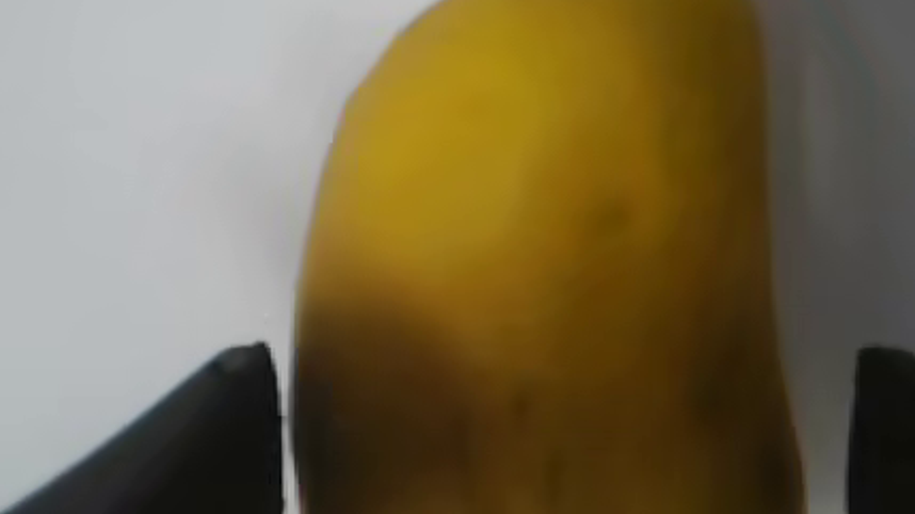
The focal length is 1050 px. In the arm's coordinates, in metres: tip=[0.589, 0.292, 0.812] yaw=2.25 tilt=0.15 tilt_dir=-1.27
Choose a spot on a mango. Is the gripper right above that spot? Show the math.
Mango: at (549, 348)
Spot straight below the gripper: (561, 452)
Gap right in the picture ~ 0.000 m
Gap up in the picture ~ 0.017 m
Picture right, in the arm's axes = (cos(yaw), sin(yaw)) = (cos(2.25), sin(2.25)) = (-0.628, 0.778)
Picture up, in the arm's axes = (-sin(yaw), cos(yaw)) = (-0.778, -0.628)
Move = gap right * picture right + gap up * picture up = 0.000 * (-0.628, 0.778) + 0.017 * (-0.778, -0.628) = (-0.013, -0.011) m
Goal = tip + move = (0.589, 0.292) + (-0.013, -0.011) = (0.576, 0.281) m
Length of the move = sqrt((-0.013)**2 + (-0.011)**2) = 0.017 m
Lined up (within 0.02 m)? 0.017 < 0.02, so yes
